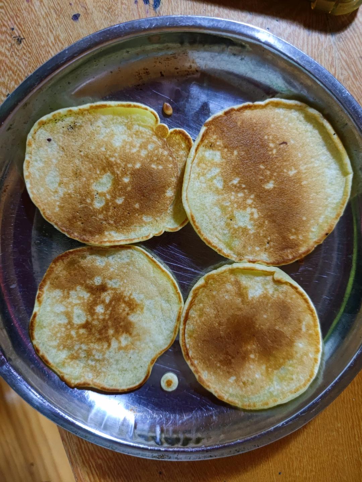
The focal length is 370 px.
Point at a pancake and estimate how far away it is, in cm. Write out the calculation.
Location: (266, 181)
Endpoints: (198, 234), (332, 129)
Apparent size = sqrt((332 - 198)**2 + (234 - 129)**2) = 170 px
Physical size ~ 11.5 cm
Distance = focal length * physical size / apparent size = 370 * 11.5 / 170 = 25.0 cm
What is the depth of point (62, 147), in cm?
24.8
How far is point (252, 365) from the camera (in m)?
0.257
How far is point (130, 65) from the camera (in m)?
0.254
